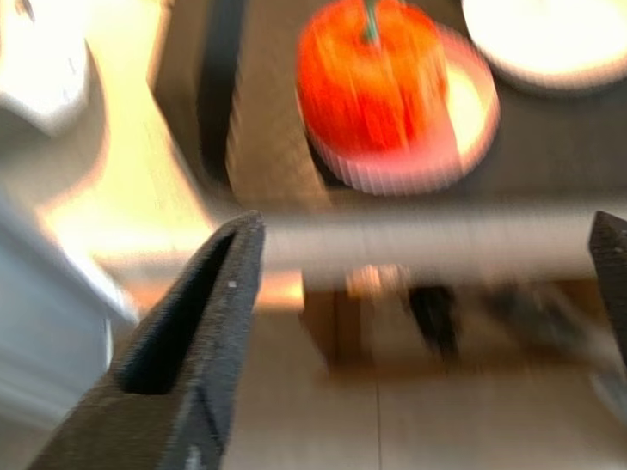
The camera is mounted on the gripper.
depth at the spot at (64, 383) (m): 0.297
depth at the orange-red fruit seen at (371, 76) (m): 0.256
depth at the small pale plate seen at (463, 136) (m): 0.287
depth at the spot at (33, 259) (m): 0.261
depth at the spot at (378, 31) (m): 0.265
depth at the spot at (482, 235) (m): 0.277
